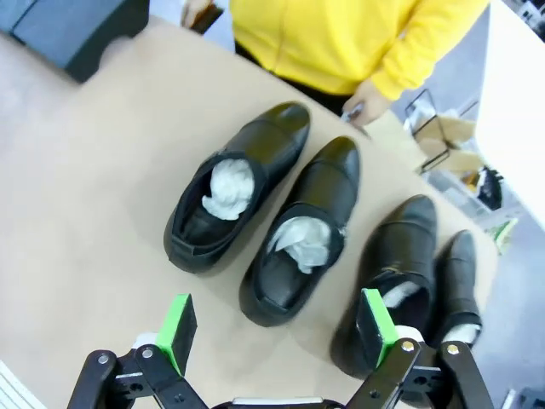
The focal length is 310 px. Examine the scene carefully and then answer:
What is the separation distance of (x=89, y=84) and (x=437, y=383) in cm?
53.4

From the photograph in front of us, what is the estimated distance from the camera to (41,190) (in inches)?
13.58

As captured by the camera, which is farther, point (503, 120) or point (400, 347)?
point (503, 120)

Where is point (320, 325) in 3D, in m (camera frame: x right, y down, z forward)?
(0.059, 0.144, 0.367)

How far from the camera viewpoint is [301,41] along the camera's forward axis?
0.532m

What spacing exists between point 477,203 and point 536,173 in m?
0.840

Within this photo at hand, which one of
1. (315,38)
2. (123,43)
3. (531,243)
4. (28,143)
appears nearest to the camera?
(28,143)

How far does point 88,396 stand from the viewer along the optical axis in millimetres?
65

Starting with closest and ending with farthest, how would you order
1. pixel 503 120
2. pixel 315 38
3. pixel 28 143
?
pixel 28 143, pixel 315 38, pixel 503 120

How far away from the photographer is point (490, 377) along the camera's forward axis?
1.322m

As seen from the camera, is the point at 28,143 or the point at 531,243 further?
the point at 531,243

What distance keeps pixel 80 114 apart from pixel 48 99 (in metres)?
0.083

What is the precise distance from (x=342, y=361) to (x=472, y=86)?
233.7cm

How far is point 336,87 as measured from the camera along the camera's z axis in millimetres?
633

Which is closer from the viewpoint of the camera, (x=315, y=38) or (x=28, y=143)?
(x=28, y=143)

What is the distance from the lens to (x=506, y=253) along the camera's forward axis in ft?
5.124

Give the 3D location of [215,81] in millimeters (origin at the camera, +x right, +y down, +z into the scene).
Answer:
(-89, -195, 436)

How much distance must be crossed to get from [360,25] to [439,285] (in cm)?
44.3

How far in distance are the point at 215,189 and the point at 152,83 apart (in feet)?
0.751

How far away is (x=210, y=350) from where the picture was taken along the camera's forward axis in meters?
0.336

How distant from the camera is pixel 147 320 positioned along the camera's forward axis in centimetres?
33.2

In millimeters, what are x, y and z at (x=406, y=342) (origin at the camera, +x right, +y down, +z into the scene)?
(44, 44, 90)

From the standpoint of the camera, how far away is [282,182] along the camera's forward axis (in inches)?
16.19
